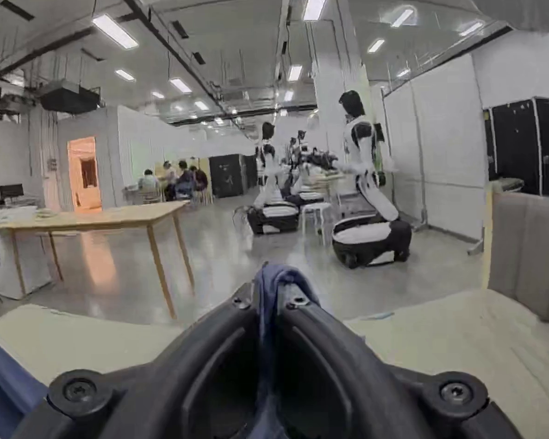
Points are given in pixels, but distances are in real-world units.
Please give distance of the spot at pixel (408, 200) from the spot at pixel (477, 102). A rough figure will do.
6 feet
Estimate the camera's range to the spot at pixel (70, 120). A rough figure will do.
19 feet
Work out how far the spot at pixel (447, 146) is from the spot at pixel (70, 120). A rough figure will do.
28 feet
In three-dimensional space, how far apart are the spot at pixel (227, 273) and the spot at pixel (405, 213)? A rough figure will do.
8 feet
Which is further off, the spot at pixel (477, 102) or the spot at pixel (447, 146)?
the spot at pixel (447, 146)
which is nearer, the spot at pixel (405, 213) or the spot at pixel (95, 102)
the spot at pixel (405, 213)
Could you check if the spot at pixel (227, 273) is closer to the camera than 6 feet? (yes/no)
no
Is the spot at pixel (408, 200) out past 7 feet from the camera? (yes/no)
yes
